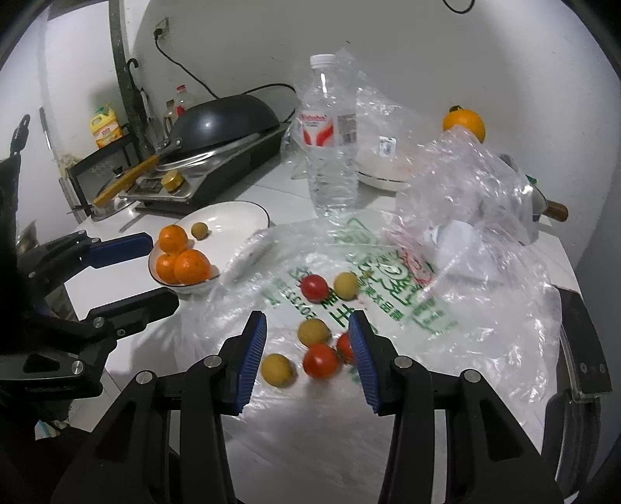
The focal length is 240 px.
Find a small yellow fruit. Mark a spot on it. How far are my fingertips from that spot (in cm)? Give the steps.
Where the fingertips would meet: pixel (308, 319), depth ≈ 12.9 cm
Small yellow fruit: pixel (346, 284), depth ≈ 22.4 cm
Ahead = object depth - fingertip depth = 22.4 - 12.9 = 9.5 cm
Right of the fingertips ≈ 3.6 cm
Down from the fingertips ≈ -0.7 cm
Straight-line distance = sqrt(ahead^2 + right^2 + down^2) = sqrt(9.5^2 + 3.6^2 + (-0.7)^2) = 10.2 cm
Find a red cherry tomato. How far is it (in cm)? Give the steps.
Location: (313, 287)
Edge pixels: (308, 275), (321, 301)
Size in the image = sqrt((321 - 308)^2 + (301 - 275)^2) = 29 px
True size ≈ 2.8 cm
Distance from the camera = focal length * true size / size in the image = 240 * 2.8 / 29 = 23.2 cm
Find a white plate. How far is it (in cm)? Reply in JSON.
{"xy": [231, 223], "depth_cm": 34.4}
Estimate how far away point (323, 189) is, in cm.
31.0
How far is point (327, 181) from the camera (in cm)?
29.9
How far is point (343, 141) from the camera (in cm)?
26.0
